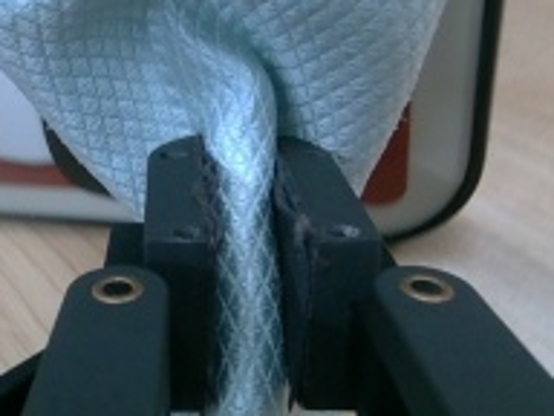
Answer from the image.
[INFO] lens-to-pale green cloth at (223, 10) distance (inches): 3
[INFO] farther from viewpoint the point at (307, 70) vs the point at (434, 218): point at (434, 218)
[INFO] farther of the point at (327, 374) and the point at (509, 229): point at (509, 229)
